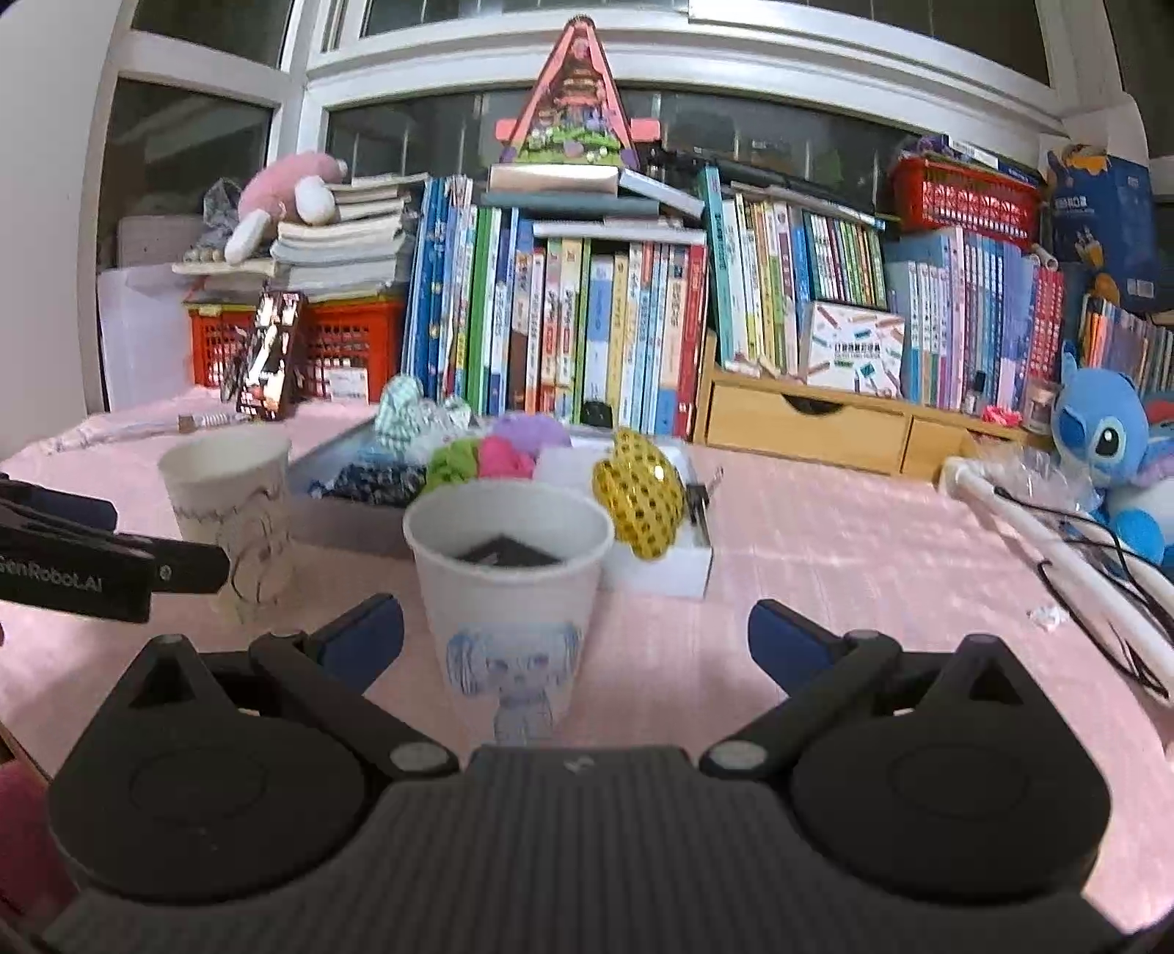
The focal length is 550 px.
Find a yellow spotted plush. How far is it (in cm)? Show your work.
Position in the image: (637, 485)
Edge pixels: (601, 461), (677, 528)
Size in the image = sqrt((677 - 601)^2 + (528 - 461)^2) = 101 px
Actual size ≈ 6.2 cm
Depth = focal length * actual size / size in the image = 550 * 6.2 / 101 = 33.8 cm
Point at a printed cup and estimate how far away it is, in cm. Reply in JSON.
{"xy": [507, 627], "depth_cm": 17.4}
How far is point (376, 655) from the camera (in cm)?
11.3
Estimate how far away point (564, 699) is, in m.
0.21
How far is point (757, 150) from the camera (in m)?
0.73
